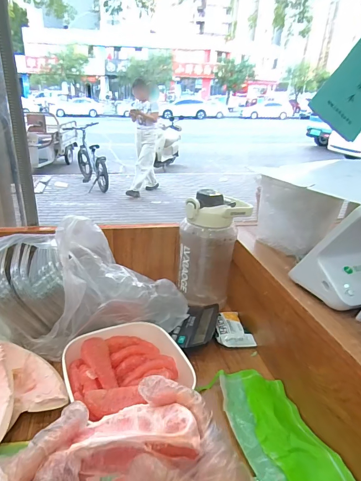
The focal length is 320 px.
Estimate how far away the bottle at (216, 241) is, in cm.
60.5
